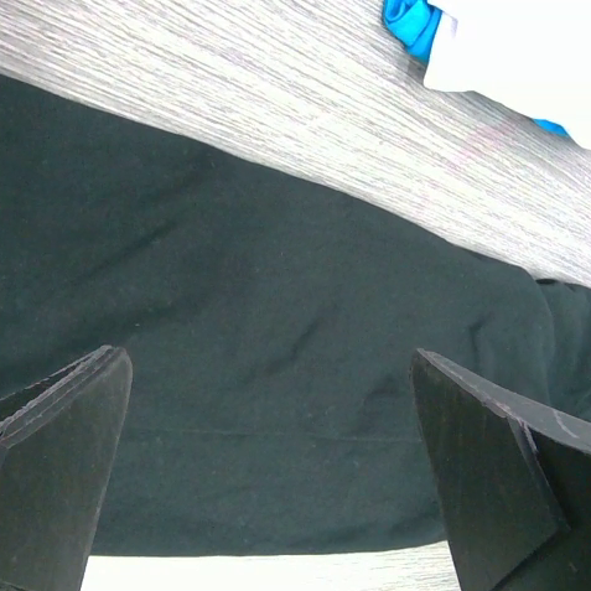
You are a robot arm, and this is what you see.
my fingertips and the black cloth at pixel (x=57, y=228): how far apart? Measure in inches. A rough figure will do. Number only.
5
